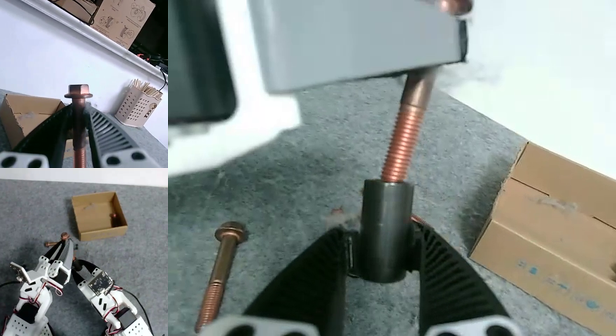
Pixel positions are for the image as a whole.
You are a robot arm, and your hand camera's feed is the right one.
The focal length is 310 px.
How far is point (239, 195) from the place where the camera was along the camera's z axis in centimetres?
26.8

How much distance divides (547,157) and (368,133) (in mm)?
208

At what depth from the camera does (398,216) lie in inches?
4.52

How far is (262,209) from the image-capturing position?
10.35 inches

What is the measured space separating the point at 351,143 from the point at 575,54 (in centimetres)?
30.4

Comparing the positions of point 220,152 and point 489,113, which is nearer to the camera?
point 220,152

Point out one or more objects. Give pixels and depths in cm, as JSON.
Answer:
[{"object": "loose bolt", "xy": [215, 275], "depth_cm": 20.3}, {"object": "dark sleeve", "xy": [384, 233], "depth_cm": 11.4}, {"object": "box", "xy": [559, 238], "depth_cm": 31.6}]

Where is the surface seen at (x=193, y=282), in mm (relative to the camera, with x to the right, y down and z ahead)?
(-134, 74, 204)

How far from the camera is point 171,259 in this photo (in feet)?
0.697

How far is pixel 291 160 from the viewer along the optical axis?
0.318 m

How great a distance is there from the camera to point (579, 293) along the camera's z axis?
0.764ft

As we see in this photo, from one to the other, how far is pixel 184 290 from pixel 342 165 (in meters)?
0.171

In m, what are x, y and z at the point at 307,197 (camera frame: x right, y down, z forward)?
(-0.084, 0.026, 0.284)

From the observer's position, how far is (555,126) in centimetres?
44.8

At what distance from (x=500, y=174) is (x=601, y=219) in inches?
4.63

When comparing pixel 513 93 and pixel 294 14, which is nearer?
pixel 294 14

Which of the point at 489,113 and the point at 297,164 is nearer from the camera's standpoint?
the point at 297,164

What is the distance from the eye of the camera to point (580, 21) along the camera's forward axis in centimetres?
38.6
